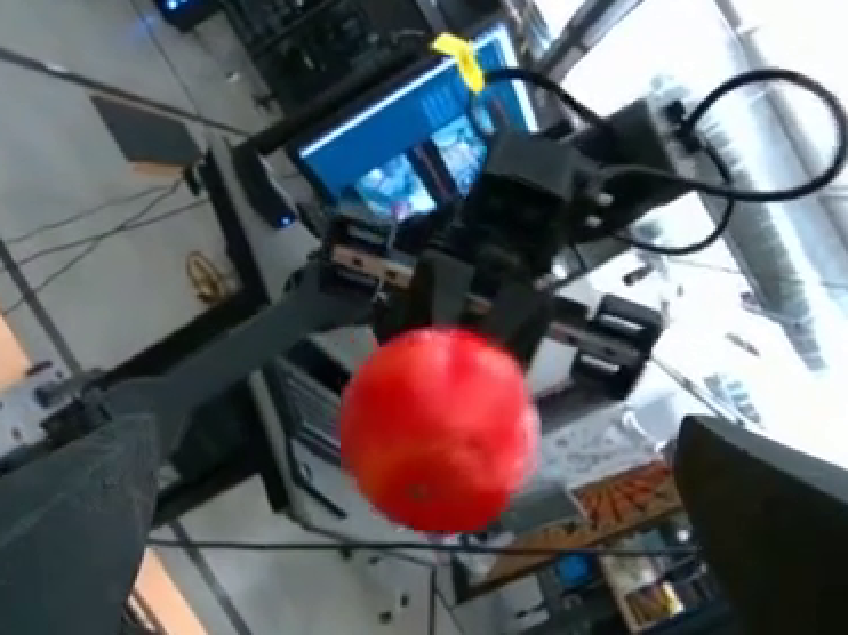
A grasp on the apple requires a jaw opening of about 8 centimetres.
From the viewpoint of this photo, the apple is 27 centimetres away.
